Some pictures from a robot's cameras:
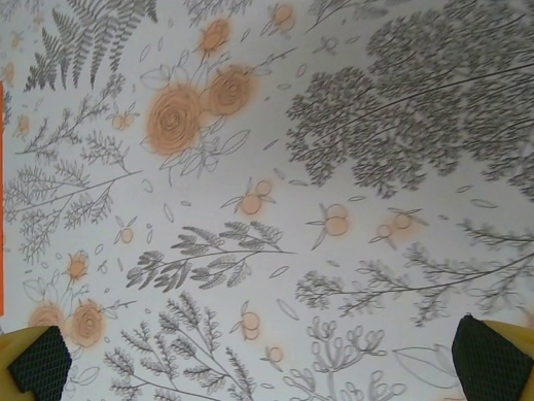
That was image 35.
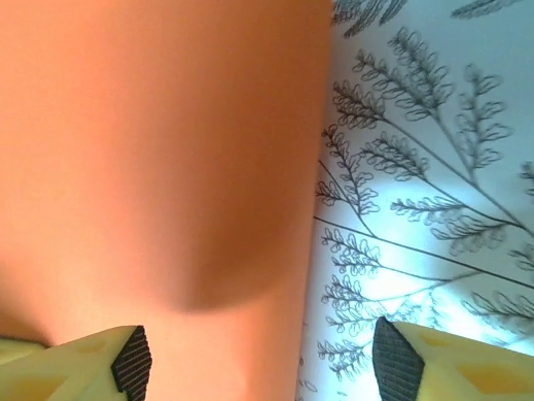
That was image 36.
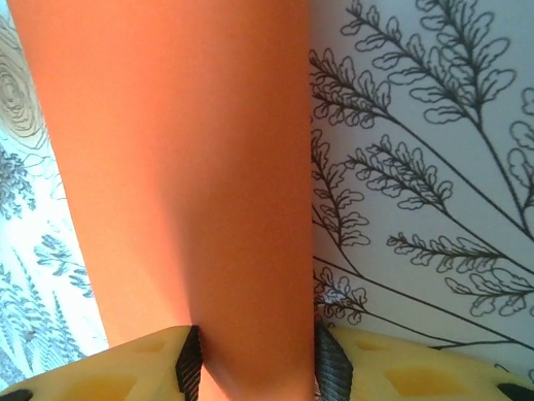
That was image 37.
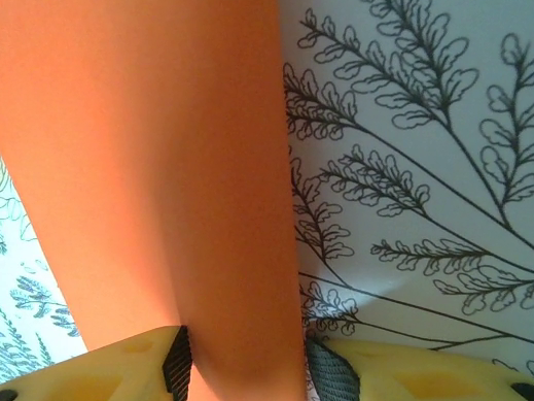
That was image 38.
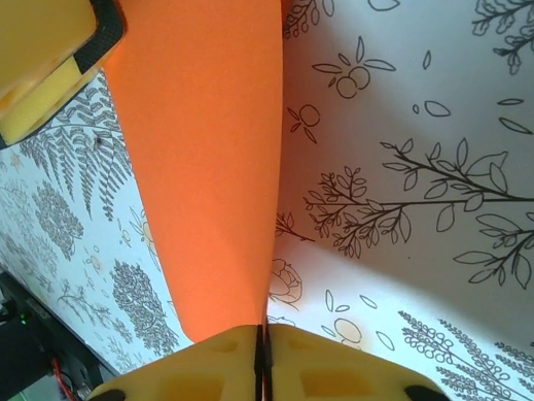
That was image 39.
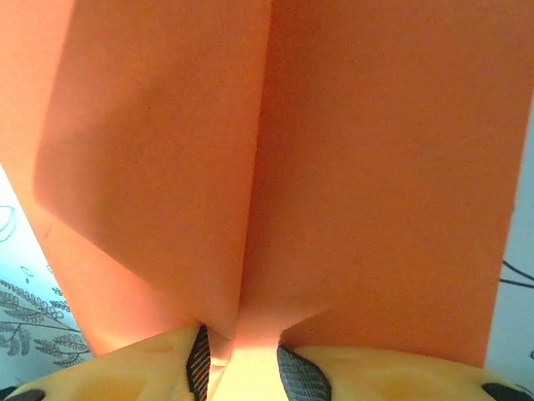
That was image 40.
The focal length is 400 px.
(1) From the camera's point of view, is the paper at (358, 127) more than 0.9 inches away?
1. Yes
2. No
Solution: 1.
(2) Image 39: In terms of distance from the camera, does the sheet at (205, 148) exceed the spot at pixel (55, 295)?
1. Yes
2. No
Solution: 2.
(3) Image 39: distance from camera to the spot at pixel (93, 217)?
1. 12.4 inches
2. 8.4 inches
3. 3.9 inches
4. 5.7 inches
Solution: 2.
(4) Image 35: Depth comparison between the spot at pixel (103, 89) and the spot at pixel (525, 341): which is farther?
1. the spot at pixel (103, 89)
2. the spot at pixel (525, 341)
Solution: 1.
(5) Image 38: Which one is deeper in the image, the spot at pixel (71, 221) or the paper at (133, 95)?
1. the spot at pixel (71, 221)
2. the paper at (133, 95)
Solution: 1.
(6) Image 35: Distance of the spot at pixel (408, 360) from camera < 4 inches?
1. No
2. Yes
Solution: 1.
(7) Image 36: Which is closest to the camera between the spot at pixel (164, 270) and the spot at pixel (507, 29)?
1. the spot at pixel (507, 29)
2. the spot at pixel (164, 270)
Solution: 1.
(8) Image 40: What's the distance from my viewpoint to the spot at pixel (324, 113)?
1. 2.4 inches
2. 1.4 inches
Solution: 1.
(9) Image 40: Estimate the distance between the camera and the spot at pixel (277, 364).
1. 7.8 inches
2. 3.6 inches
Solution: 2.
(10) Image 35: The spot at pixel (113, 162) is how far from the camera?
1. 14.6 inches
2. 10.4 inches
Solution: 2.
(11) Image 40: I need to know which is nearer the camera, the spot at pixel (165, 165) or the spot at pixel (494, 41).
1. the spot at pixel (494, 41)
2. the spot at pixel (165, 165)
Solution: 1.
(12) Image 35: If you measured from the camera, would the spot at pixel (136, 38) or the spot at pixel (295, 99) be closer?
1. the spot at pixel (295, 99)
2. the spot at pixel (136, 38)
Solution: 1.
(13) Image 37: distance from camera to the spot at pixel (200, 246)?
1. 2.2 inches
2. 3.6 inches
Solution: 2.
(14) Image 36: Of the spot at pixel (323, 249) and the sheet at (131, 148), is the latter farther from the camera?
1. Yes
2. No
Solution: 2.
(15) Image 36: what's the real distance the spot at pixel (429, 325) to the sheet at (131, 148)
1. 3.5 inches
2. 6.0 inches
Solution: 1.
